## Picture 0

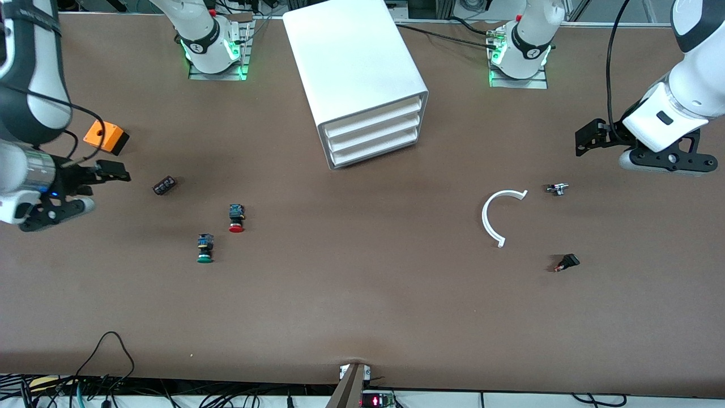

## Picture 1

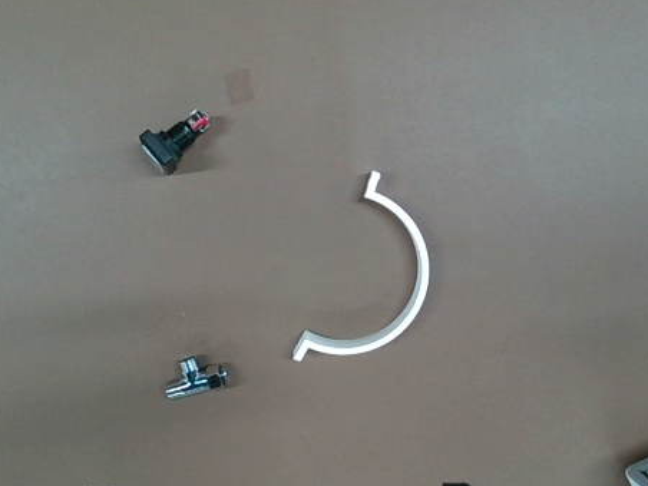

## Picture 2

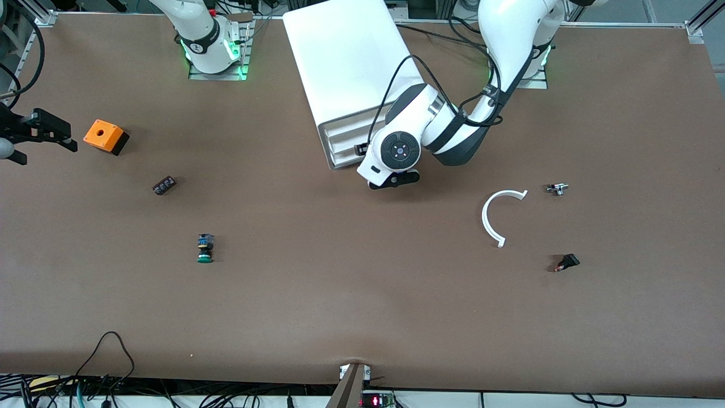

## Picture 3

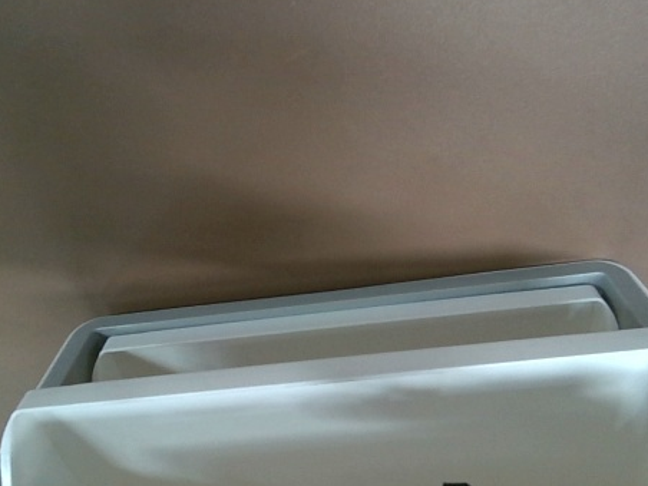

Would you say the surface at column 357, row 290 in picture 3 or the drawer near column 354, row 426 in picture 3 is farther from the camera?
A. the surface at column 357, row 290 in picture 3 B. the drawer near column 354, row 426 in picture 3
A
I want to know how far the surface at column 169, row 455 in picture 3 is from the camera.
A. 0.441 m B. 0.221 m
B
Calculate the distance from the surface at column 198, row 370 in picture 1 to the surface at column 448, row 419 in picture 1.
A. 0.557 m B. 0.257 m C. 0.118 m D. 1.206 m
B
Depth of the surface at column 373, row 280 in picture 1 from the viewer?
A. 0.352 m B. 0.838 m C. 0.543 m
C
